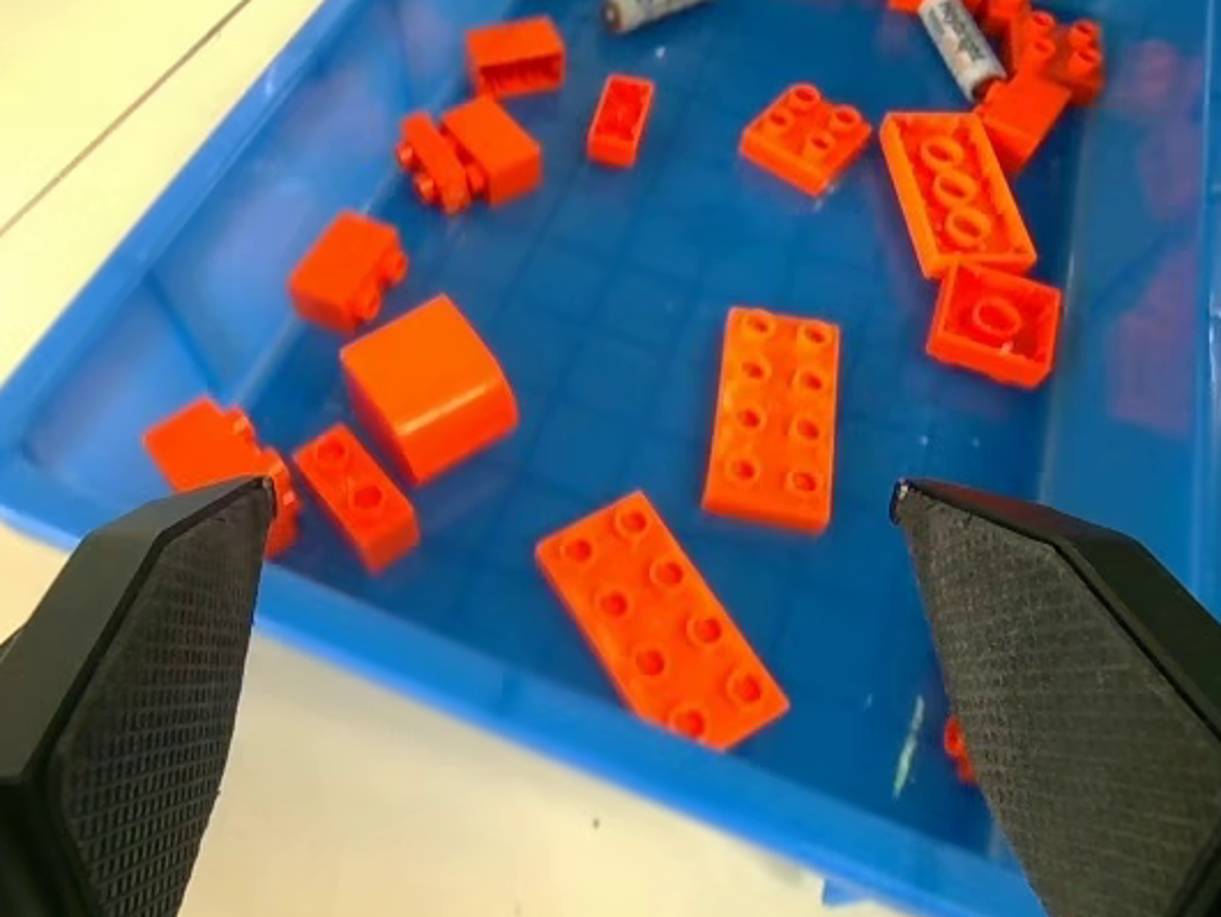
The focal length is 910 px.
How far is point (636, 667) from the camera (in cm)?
19.8
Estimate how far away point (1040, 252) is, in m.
0.268
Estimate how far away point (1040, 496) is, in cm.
22.8
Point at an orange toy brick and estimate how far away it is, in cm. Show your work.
Position in the image: (678, 660)
Opposite edges: (580, 521), (736, 742)
Apparent span = √((736 - 580)² + (742 - 521)²) = 271 px
Real span ≈ 5.9 cm
Distance = focal length · real span / apparent span = 910 · 5.9 / 271 = 19.8 cm
